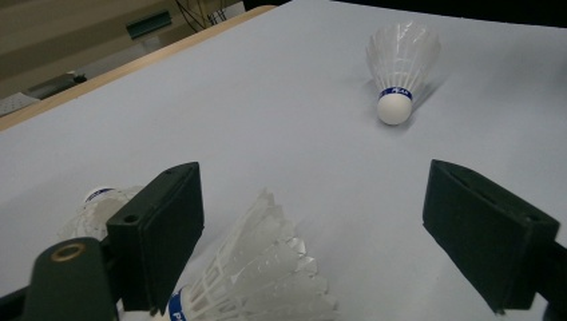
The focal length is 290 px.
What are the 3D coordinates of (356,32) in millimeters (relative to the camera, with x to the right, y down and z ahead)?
(94, -166, 376)

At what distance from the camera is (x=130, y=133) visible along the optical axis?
270 millimetres

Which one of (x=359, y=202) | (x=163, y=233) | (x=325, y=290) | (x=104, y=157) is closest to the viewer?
(x=163, y=233)

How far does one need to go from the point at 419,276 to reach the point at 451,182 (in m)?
0.085

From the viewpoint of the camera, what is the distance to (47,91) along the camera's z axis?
1.595 metres

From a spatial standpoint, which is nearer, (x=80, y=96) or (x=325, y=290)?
(x=325, y=290)

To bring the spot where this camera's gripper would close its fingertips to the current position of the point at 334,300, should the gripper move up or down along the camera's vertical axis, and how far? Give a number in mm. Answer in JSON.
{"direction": "down", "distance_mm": 61}

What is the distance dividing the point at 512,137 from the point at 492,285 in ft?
0.609

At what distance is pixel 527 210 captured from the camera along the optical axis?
0.065 m

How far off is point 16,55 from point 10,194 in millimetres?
1181

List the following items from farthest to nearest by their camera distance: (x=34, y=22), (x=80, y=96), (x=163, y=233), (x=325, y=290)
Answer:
(x=34, y=22), (x=80, y=96), (x=325, y=290), (x=163, y=233)

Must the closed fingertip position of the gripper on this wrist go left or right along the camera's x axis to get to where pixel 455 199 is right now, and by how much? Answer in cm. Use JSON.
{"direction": "right", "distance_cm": 3.9}

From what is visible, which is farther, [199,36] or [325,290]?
[199,36]

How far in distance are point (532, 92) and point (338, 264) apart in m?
0.227

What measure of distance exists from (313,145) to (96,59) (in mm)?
1352

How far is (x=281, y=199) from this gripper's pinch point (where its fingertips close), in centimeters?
8.2

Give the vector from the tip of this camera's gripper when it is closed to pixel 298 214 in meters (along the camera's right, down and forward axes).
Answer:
(0.000, 0.026, 0.068)

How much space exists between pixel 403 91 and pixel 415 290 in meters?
0.143

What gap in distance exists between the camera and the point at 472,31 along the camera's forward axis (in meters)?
0.337

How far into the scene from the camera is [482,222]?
0.072m

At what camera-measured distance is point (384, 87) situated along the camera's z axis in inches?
9.21

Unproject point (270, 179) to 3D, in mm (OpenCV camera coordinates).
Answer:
(-9, 14, 206)

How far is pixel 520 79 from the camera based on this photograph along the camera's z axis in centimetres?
25.7

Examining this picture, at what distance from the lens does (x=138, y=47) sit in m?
1.310

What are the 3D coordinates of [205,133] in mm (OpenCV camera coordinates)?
(-69, -24, 255)

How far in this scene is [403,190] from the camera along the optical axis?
7.32 inches

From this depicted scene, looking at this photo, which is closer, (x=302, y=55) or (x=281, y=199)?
(x=281, y=199)
